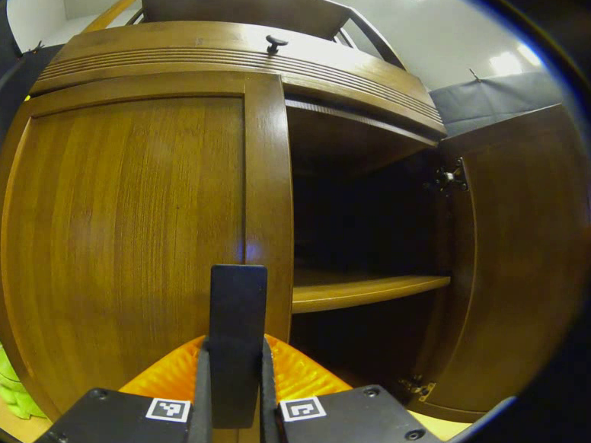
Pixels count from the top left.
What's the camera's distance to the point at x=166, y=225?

148 millimeters

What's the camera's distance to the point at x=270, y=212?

176 millimeters

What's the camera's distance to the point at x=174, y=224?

150 millimeters

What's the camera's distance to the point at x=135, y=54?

160 millimeters

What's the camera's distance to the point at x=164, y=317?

139 millimeters

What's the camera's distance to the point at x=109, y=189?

133 millimeters

